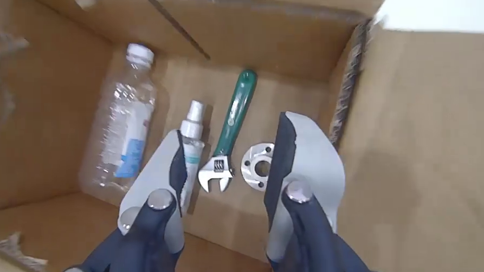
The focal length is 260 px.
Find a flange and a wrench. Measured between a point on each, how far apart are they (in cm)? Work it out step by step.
Flange: at (255, 165), depth ~ 30.4 cm
Wrench: at (228, 132), depth ~ 30.9 cm
Gap in the image plane ~ 4.9 cm
Depth gap = 30.9 - 30.4 = 0.5 cm
Straight-line distance = sqrt(gap in the image plane**2 + depth gap**2) = sqrt(4.9**2 + 0.5**2) = 4.9 cm
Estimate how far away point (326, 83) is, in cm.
28.7
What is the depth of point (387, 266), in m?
0.12
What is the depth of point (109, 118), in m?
0.31
